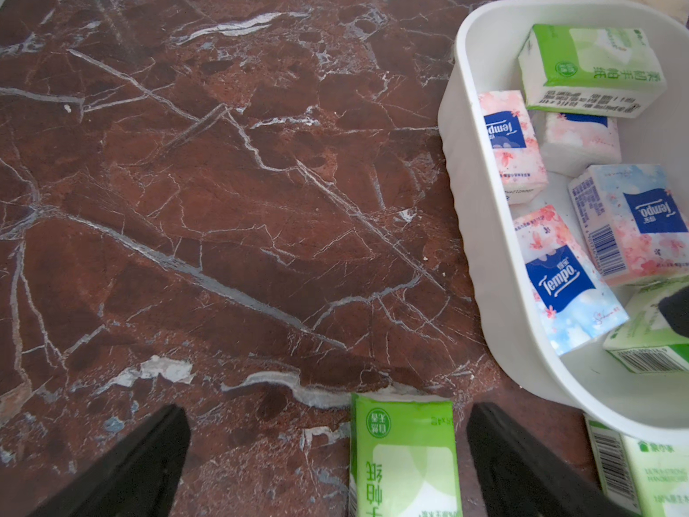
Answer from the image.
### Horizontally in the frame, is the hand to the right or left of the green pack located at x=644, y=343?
left

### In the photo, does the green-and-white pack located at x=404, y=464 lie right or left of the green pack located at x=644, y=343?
left

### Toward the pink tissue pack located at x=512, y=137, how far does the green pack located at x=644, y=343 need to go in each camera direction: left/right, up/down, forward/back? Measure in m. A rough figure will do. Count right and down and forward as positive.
-0.05, -0.12, 0.04

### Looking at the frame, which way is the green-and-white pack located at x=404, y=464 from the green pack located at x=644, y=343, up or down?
down

